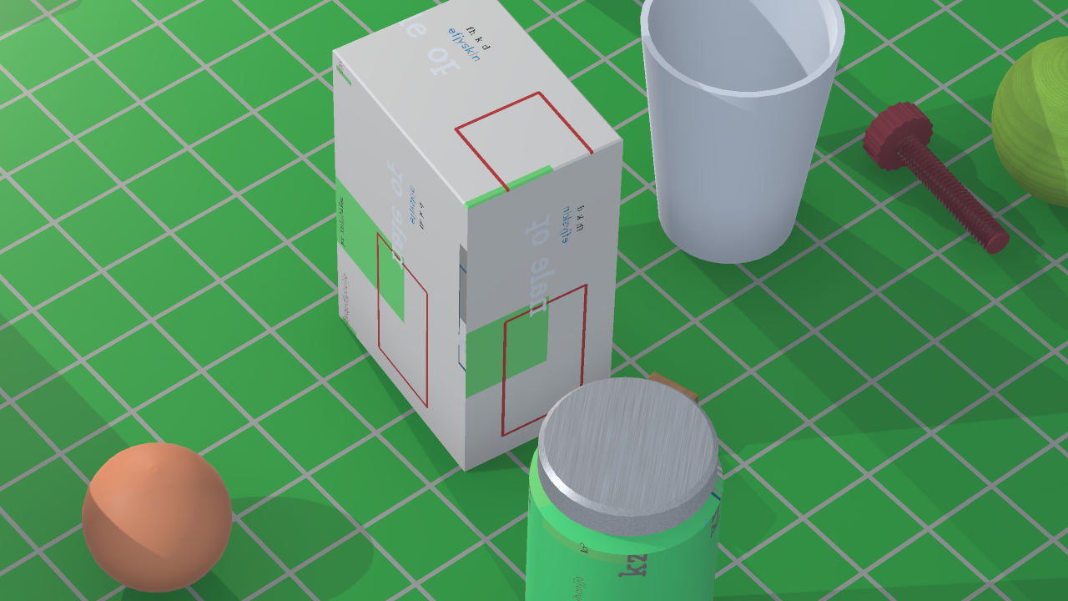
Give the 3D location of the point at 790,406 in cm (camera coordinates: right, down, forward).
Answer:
(10.2, 4.2, 155.3)

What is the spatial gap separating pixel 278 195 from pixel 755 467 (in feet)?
0.790

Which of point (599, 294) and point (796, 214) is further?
point (796, 214)

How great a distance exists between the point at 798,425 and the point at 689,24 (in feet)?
0.558

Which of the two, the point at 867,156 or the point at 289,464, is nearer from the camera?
the point at 289,464

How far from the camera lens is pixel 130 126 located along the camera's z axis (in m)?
1.648

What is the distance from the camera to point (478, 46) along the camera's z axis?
1.469 m

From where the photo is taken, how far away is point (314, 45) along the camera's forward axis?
168.3 centimetres

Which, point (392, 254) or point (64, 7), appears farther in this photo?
point (64, 7)

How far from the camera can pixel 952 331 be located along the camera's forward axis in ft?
5.187

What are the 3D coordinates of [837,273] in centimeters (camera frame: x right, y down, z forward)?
(12.5, -1.1, 160.1)

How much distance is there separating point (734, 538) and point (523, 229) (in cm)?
15.9

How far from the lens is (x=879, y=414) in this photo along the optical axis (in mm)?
1551

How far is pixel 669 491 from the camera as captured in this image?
1.346 meters

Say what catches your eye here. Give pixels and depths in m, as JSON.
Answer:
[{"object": "box", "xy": [474, 222], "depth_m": 1.421}, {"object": "ball", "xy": [157, 517], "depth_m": 1.444}]

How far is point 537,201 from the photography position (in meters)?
1.434

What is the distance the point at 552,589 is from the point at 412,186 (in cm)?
16.8

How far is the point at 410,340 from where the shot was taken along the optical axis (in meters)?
1.519
